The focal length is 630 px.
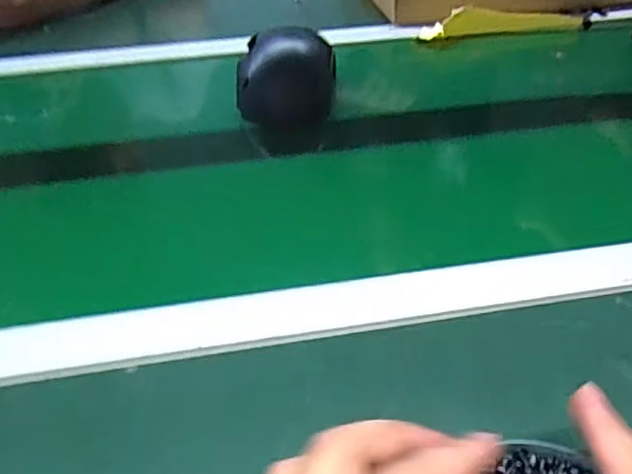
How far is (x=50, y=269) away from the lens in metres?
0.908

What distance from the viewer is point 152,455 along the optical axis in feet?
1.051

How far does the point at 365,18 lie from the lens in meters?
0.944

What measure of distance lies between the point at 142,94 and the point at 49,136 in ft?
0.606

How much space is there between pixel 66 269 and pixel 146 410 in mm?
662

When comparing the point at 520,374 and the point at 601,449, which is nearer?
the point at 601,449

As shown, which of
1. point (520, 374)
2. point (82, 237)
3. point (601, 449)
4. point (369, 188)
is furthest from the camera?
point (369, 188)

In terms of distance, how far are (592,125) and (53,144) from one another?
0.920 m

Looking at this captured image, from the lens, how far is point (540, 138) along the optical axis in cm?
115.1

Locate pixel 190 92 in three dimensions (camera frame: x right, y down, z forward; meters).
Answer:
(-0.240, -0.277, 1.208)

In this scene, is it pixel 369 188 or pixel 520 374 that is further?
pixel 369 188

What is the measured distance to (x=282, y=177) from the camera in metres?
1.178

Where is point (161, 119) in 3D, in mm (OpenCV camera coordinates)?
(-295, -224, 1200)

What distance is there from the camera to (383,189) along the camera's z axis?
1247 mm

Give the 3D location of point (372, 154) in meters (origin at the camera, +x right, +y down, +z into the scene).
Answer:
(0.110, -0.159, 1.220)

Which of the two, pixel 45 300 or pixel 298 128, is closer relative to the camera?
pixel 298 128

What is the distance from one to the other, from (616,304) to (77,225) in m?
0.780

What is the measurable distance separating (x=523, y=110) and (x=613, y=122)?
0.149 meters

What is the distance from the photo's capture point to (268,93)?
1.913ft

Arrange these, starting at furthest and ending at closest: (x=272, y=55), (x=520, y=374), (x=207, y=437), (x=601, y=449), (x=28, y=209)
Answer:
(x=28, y=209) > (x=272, y=55) > (x=520, y=374) > (x=207, y=437) > (x=601, y=449)

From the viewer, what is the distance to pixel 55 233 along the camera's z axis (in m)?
0.913

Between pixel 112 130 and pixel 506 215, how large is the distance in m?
0.765

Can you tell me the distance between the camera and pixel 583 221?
46.63 inches
